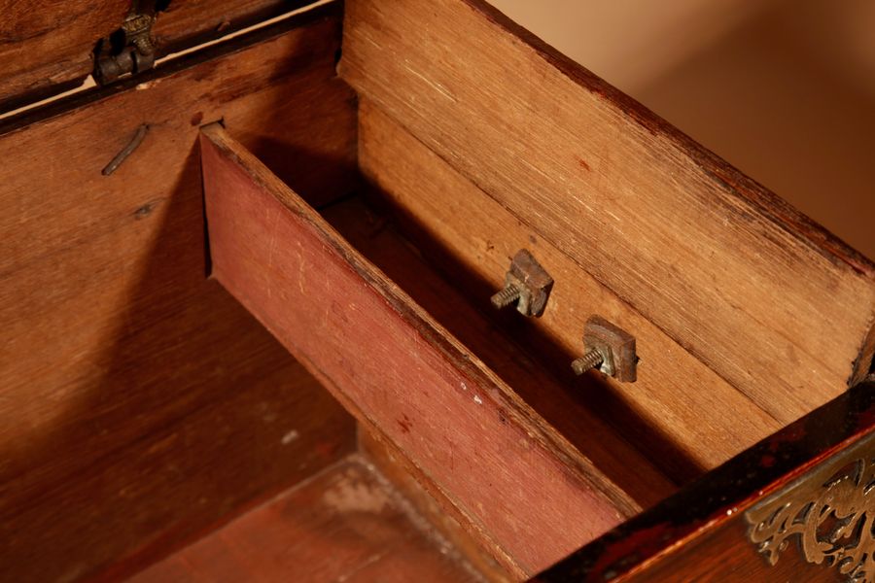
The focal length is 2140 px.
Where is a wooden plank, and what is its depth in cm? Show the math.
Position in the image: (400, 366)
Endpoints: (201, 149), (590, 537)
Size in pixels = √((590 − 201)² + (537 − 149)²) = 549 px
True size ≈ 19.1 cm
Distance = focal length × true size / size in pixels = 2140 × 19.1 / 549 = 74.5 cm
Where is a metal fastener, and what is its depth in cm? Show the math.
Position in the image: (525, 286)
Endpoints: (521, 313), (529, 252)
Size in pixels = √((529 − 521)² + (313 − 252)²) = 62 px
True size ≈ 2.3 cm
Distance = focal length × true size / size in pixels = 2140 × 2.3 / 62 = 79.4 cm
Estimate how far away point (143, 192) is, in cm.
81.2
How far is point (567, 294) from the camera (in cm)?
78.6
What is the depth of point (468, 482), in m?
0.73
